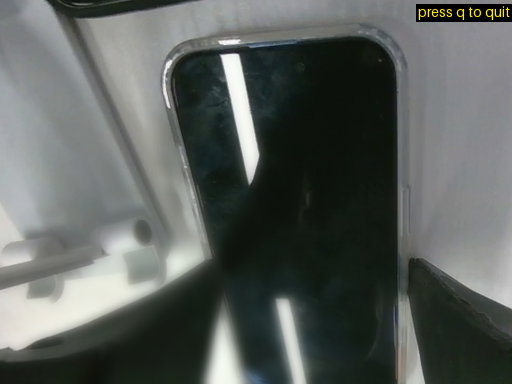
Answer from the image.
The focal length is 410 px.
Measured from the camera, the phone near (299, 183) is 0.132 m away.
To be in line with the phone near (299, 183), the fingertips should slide 0.005 m left.
